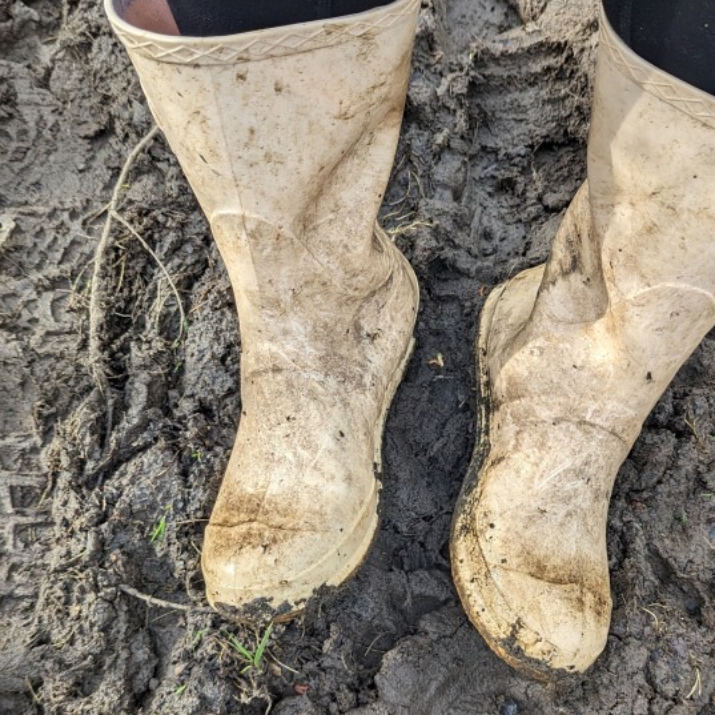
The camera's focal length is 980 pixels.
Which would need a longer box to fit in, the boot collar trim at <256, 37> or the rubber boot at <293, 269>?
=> the rubber boot
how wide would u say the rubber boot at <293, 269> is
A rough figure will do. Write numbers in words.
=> ten centimetres
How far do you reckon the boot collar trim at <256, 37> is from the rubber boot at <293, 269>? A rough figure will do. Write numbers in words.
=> thirteen centimetres
